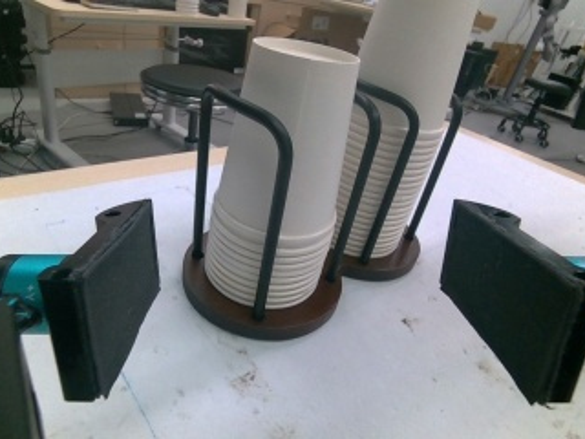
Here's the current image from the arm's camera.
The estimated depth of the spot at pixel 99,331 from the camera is 69 mm.
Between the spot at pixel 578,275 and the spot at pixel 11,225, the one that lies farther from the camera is the spot at pixel 11,225.
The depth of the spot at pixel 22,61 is 2266 mm.
